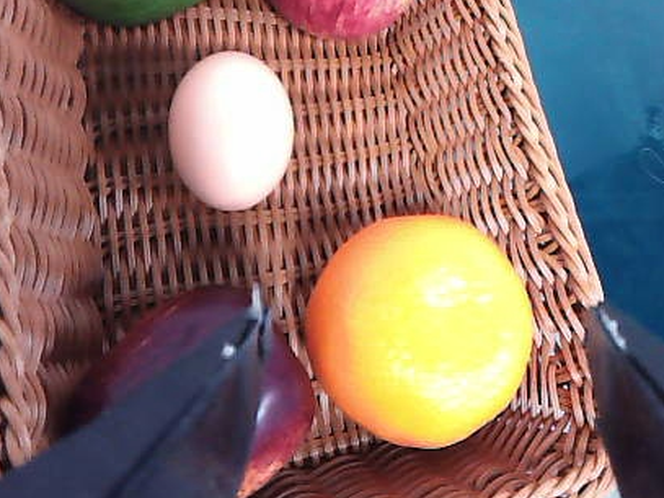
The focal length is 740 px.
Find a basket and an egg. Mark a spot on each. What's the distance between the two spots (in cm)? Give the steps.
Basket: pixel (420, 118), depth ≈ 32.7 cm
Egg: pixel (230, 121), depth ≈ 25.8 cm
Gap in the image plane ≈ 6.4 cm
Depth gap = 32.7 - 25.8 = 6.9 cm
Straight-line distance = sqrt(gap in the image plane^2 + depth gap^2) = sqrt(6.4^2 + 6.9^2) = 9.4 cm
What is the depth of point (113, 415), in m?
0.09
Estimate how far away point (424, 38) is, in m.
0.33
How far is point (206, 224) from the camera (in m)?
0.28
